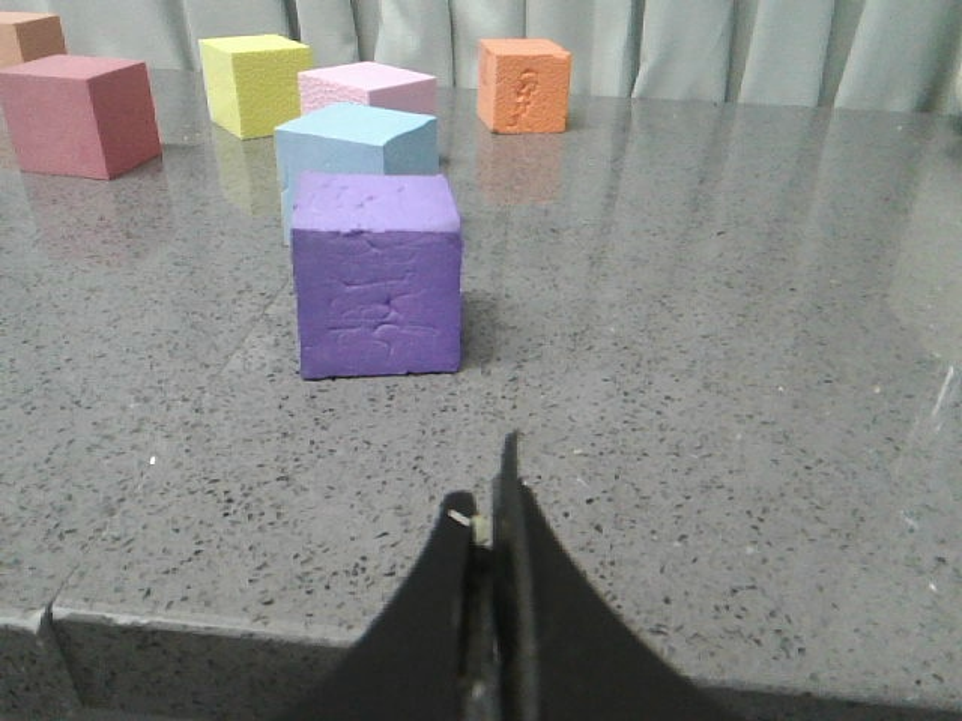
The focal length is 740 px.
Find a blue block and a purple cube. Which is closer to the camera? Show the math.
Blue block: pixel (346, 138), depth ≈ 33.8 cm
Purple cube: pixel (376, 239), depth ≈ 25.0 cm
Comparison: 25.0 < 33.8
Answer: purple cube
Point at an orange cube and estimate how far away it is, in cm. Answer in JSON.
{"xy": [522, 71], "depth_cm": 56.0}
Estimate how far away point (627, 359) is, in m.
0.294
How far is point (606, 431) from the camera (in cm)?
25.3
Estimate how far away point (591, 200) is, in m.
0.456
